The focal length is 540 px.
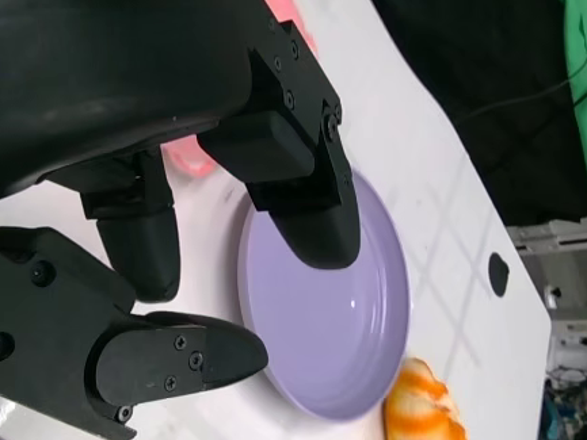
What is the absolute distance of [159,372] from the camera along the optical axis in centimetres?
10.4

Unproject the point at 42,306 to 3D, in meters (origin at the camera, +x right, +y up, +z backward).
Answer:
(-0.040, -0.014, -0.084)

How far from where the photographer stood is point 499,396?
0.663 meters

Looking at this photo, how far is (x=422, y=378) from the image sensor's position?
481mm

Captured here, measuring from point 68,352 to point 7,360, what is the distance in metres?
0.011

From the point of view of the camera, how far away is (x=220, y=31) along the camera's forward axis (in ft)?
0.285

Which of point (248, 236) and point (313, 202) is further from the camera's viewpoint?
point (248, 236)

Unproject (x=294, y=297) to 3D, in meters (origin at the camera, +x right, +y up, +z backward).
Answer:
(0.001, -0.058, -0.399)

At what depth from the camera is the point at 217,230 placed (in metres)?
0.354

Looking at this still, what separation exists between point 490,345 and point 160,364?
2.080 ft

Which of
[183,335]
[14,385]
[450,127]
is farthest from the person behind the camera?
[450,127]

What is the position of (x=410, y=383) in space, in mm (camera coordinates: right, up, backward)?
(102, -145, -474)

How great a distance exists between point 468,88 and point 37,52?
945 millimetres

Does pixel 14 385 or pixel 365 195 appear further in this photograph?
pixel 365 195

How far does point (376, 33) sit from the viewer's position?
57.0cm

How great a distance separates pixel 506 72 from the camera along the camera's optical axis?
89.0cm

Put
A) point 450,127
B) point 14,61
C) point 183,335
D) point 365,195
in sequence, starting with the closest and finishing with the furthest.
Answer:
point 14,61, point 183,335, point 365,195, point 450,127

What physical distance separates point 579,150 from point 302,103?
3.098 ft

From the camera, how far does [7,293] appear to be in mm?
78

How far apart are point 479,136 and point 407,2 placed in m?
0.272

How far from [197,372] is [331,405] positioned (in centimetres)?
30.5

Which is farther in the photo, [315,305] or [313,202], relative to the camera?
[315,305]

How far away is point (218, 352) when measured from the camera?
12.1 centimetres
